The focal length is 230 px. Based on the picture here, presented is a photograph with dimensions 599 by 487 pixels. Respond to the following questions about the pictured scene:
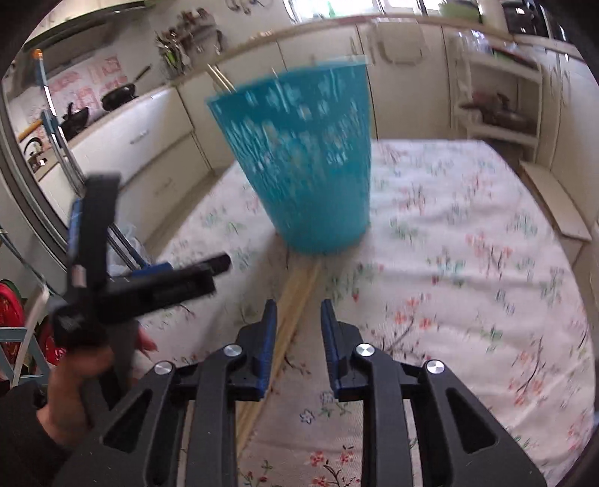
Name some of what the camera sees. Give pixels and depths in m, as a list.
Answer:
- chopsticks [300,292]: 0.192 m
- basket [300,157]: 0.139 m

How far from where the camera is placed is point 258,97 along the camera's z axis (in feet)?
0.350

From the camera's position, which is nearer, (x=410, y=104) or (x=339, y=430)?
(x=339, y=430)

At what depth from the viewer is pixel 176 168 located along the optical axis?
1194 millimetres

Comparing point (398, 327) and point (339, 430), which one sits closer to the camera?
point (339, 430)

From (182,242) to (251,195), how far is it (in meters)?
0.118

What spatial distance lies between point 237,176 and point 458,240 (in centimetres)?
34.7

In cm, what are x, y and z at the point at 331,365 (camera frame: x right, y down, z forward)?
(1.2, 4.2, 7.7)

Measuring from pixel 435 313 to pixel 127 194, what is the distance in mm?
1284

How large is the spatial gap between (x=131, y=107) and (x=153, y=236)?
74.8 centimetres

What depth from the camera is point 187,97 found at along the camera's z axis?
1045 millimetres

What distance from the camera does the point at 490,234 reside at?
170 millimetres

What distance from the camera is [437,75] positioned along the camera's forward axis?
62.0 centimetres

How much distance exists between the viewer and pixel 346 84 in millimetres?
110

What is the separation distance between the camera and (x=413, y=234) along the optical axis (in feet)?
0.657

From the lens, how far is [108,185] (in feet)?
0.341

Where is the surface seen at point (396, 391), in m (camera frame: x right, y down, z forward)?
(0.030, 0.043, 0.056)

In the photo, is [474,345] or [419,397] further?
[474,345]
